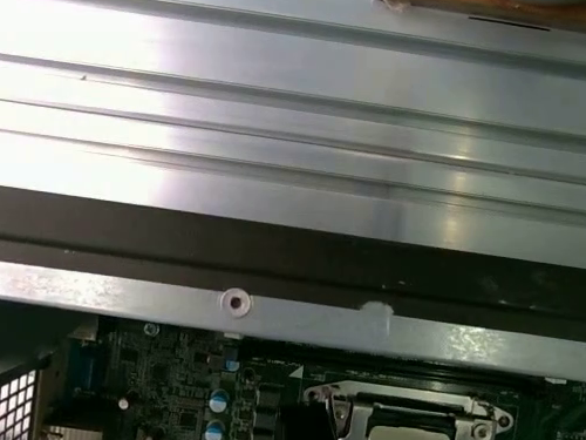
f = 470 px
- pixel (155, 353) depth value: 22 cm
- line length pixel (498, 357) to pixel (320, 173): 18 cm
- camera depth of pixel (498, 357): 8 cm
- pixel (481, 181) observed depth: 26 cm
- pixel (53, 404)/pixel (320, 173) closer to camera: pixel (53, 404)
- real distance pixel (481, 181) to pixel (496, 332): 20 cm
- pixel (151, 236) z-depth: 7 cm
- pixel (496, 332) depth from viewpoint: 8 cm
